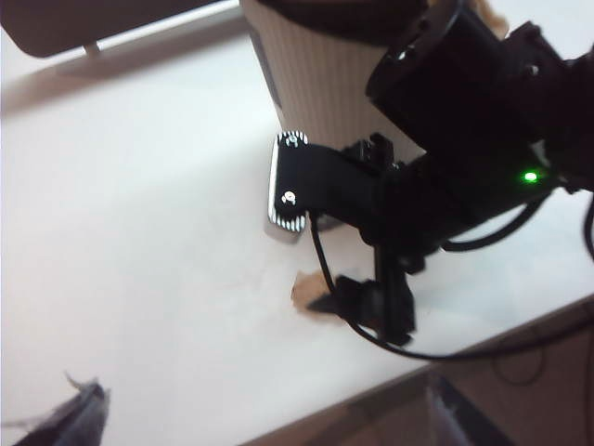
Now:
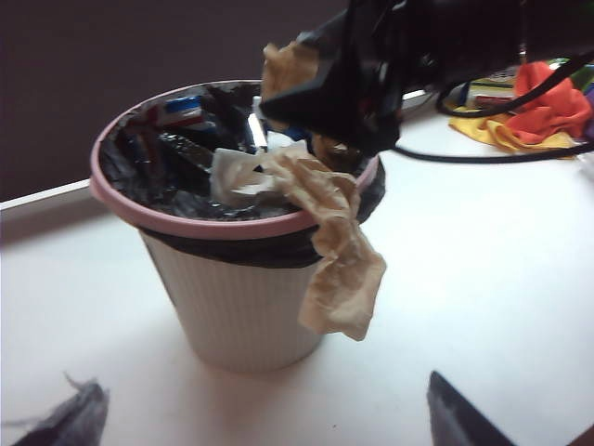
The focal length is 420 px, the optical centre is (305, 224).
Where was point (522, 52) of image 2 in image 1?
moved
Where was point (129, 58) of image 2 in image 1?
out of view
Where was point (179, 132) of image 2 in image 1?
out of view
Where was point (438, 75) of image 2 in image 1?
moved
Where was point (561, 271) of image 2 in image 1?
out of view
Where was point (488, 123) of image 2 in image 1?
out of view
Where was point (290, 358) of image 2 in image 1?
hidden
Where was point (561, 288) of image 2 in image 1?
out of view
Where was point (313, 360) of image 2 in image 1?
hidden
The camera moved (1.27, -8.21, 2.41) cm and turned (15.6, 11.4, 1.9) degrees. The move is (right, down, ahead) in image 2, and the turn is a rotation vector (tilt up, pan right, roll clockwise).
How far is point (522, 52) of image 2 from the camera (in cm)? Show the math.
Match in image 1: it moved, so can't triangulate
Depth by eye ≈ 23.5 cm
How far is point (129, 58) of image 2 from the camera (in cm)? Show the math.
Match in image 1: out of view, so can't triangulate
Depth by eye ≈ 64.8 cm
